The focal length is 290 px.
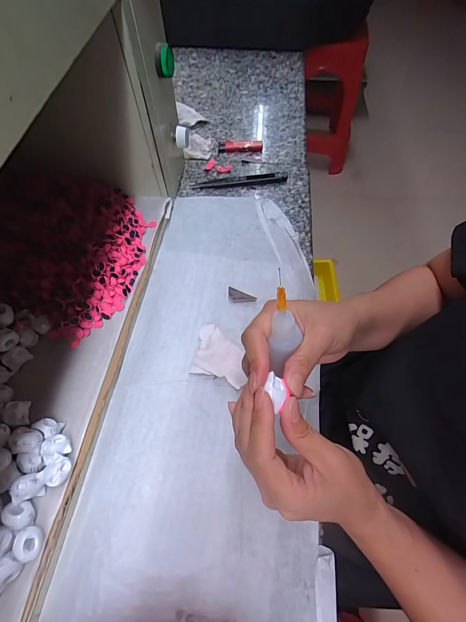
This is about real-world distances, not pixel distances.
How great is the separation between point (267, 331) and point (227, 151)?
0.489 meters

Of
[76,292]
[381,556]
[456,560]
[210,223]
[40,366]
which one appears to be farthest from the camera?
[210,223]

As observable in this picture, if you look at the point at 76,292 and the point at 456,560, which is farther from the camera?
the point at 76,292

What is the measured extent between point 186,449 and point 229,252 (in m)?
0.273

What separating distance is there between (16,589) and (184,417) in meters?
0.197

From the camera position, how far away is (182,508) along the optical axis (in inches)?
9.89

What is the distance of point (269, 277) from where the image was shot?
0.402 meters

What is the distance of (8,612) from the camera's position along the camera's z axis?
0.669ft

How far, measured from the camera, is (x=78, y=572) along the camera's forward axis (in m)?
0.222

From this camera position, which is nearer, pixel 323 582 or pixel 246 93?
pixel 323 582

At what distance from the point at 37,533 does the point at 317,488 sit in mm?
242

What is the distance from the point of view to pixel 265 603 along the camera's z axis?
0.216 meters

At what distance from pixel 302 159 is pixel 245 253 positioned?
0.901ft

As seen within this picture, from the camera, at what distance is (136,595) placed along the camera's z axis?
0.213 meters

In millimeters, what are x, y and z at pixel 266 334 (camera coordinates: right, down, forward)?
(23, 18, 201)

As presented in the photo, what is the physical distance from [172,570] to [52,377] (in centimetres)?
22.9

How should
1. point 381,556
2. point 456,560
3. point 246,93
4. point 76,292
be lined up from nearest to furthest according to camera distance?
point 381,556 → point 456,560 → point 76,292 → point 246,93

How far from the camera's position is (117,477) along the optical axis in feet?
0.872

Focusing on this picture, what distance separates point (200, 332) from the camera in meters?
0.354

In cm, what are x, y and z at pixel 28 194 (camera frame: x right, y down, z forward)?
(-27.2, -14.9, 40.9)

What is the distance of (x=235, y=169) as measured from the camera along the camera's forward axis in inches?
21.59

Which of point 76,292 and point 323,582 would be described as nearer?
point 323,582

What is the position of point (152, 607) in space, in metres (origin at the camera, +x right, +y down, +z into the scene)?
(-0.068, 0.250, 0.210)
